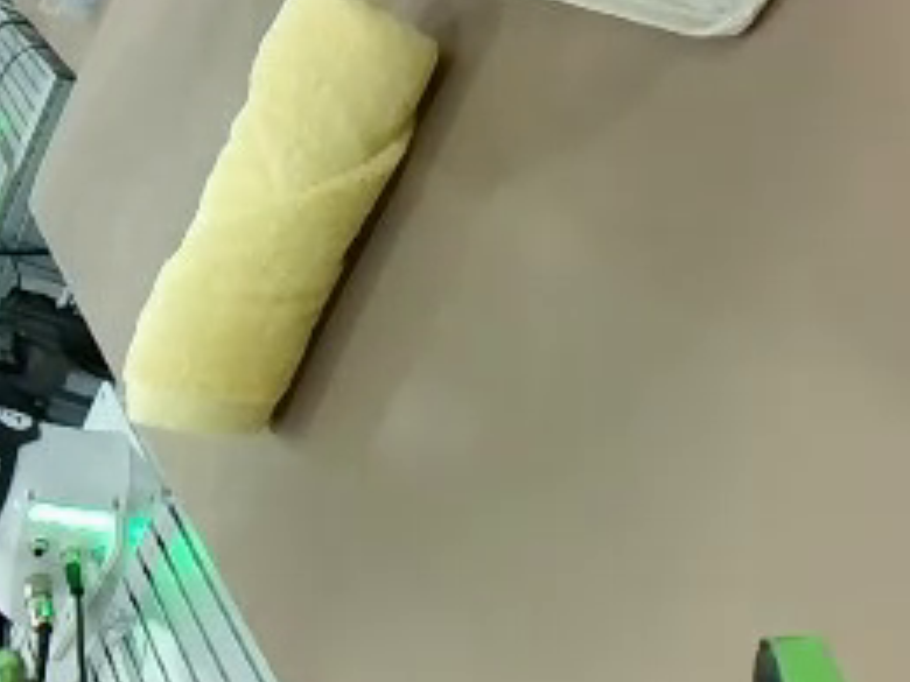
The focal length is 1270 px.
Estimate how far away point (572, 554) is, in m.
0.41
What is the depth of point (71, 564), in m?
1.07
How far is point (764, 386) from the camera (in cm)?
36.6
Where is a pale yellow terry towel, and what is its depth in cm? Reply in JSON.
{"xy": [320, 138], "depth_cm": 55.3}
